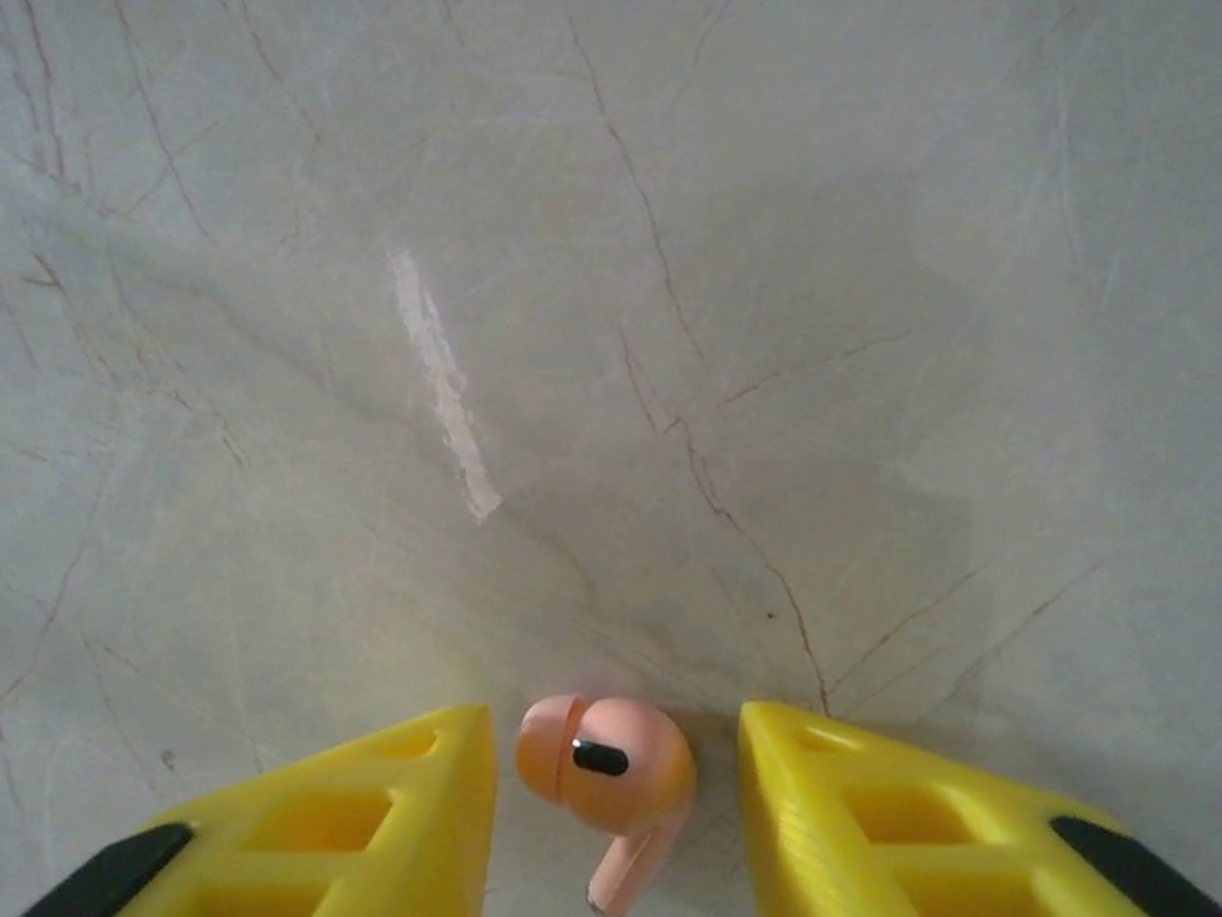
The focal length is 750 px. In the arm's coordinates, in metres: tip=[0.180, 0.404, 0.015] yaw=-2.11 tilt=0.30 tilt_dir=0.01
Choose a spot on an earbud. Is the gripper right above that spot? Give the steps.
Earbud: pixel (608, 759)
Spot straight below the gripper: (614, 744)
Error right in the picture ≈ 0.001 m
Error up in the picture ≈ 0.003 m
Picture right, in the arm's axes = (cos(yaw), sin(yaw)) = (cos(-2.11), sin(-2.11)) = (-0.513, -0.858)
Picture up, in the arm's axes = (-sin(yaw), cos(yaw)) = (0.858, -0.513)
Move = error right * picture right + error up * picture up = 0.001 * (-0.513, -0.858) + 0.003 * (0.858, -0.513) = (0.002, -0.002) m
Goal = tip + move = (0.180, 0.404) + (0.002, -0.002) = (0.182, 0.402) m
Distance to move = sqrt(0.002^2 + (-0.002)^2) = 0.003 m
Lined up (within 0.02 m)? 0.003 < 0.02, so yes
